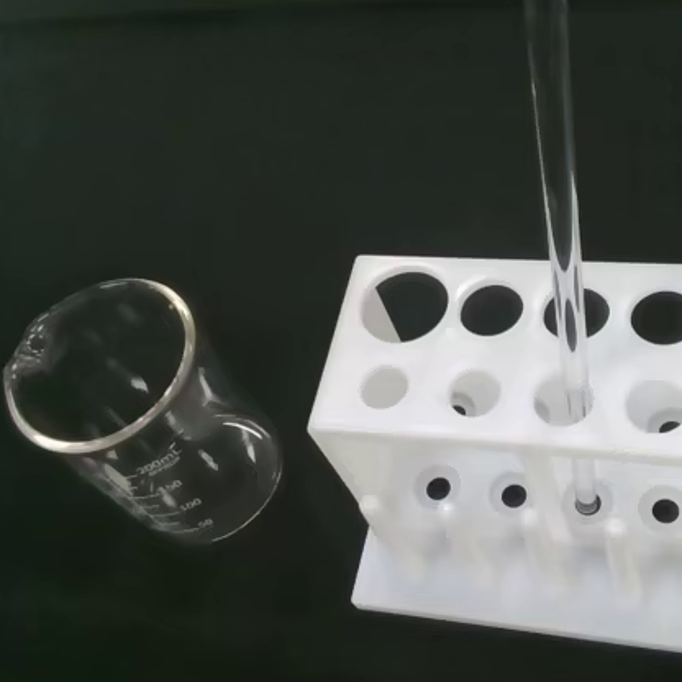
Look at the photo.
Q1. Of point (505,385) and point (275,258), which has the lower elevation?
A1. point (275,258)

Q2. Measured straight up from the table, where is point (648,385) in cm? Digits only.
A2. 8.6

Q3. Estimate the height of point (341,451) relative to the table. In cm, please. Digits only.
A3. 7.1

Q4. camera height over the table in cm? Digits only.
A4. 36.2

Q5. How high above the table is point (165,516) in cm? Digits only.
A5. 3.1

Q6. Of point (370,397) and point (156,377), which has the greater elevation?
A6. point (370,397)

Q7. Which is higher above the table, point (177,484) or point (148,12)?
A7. point (177,484)

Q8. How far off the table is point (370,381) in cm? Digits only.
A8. 8.5

